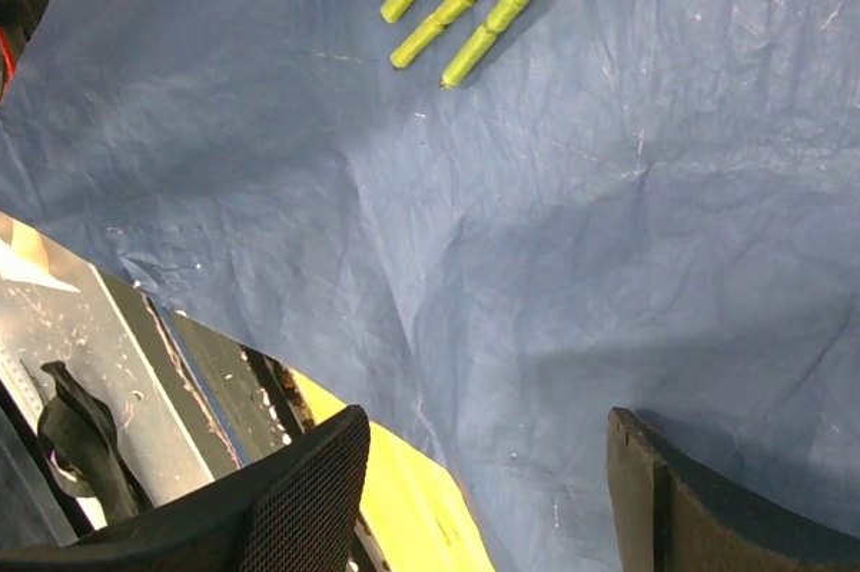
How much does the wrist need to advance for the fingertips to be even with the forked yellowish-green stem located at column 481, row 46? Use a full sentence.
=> The forked yellowish-green stem located at column 481, row 46 lies ahead of the gripper tips, along the gripper axis, by 7 cm.
